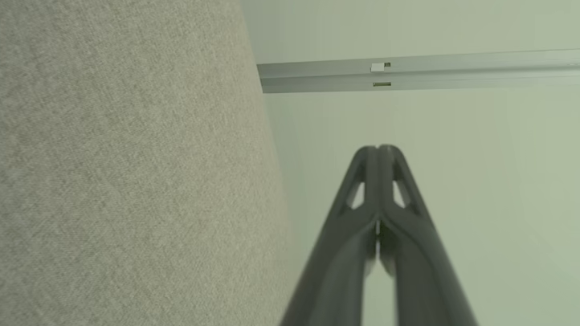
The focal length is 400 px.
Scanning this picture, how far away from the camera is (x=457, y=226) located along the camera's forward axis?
851mm

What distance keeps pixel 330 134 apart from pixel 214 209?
51.5cm

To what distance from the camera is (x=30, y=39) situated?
16.5 centimetres

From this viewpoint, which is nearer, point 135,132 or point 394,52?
point 135,132

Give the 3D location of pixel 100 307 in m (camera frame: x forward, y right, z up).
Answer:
(0.201, -0.086, -0.066)

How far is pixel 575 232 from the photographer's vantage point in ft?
2.521

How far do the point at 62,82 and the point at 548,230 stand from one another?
91.8 cm

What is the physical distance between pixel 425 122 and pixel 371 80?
0.134 metres

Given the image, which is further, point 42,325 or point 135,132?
point 135,132

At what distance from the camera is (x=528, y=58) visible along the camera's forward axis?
583 mm

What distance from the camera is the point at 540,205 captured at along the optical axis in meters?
0.753

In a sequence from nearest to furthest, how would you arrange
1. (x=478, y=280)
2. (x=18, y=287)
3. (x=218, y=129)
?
1. (x=18, y=287)
2. (x=218, y=129)
3. (x=478, y=280)

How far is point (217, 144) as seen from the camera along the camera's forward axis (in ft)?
1.033

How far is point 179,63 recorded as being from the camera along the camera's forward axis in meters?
0.264

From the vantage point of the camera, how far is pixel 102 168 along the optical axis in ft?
0.661

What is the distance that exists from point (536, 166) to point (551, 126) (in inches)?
3.81

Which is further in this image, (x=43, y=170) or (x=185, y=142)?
(x=185, y=142)

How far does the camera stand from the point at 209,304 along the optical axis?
0.978 feet

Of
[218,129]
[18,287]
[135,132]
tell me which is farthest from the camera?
[218,129]

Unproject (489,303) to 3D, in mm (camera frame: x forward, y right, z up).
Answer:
(970, 523, -376)

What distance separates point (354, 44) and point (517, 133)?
352 millimetres

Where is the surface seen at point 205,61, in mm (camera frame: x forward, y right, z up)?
(297, -60, 75)

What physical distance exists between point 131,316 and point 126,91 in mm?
116
